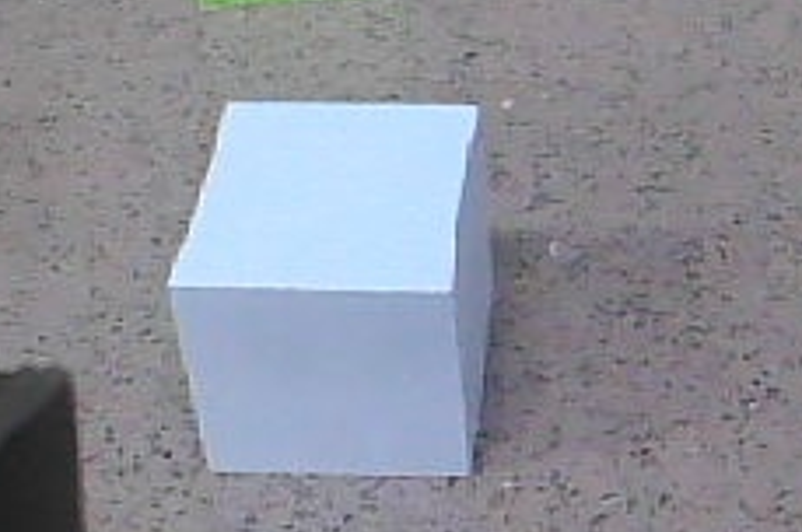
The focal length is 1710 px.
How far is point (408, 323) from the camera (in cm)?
35.8
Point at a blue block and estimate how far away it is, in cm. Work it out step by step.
Pixel: (334, 271)
Edges: (326, 470), (335, 106)
Size in pixels = √((335 − 326)² + (470 − 106)²) = 364 px
True size ≈ 8.2 cm
Depth = focal length × true size / size in pixels = 1710 × 8.2 / 364 = 38.5 cm
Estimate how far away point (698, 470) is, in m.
0.39
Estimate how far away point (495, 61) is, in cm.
51.0
